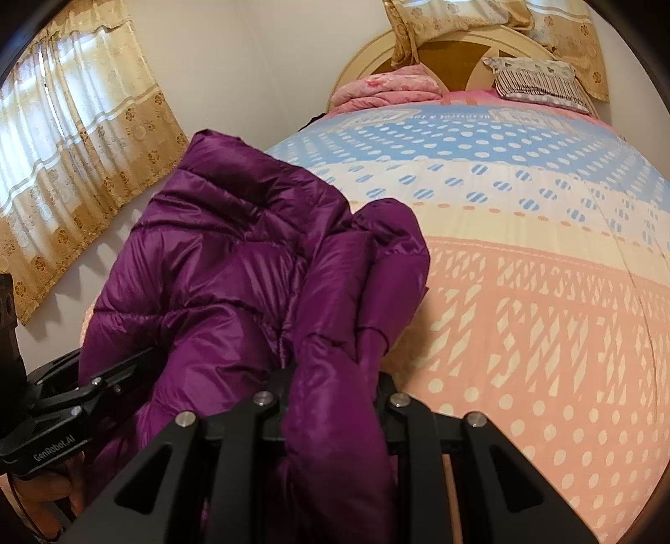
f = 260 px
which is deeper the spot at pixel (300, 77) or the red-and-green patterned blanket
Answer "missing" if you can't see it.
missing
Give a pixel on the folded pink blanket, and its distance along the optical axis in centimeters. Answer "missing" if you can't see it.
(390, 90), 96.8 cm
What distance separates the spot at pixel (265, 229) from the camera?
It's roughly 14.5 cm from the lens.
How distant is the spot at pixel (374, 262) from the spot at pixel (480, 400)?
Best guess: 10.8 cm.
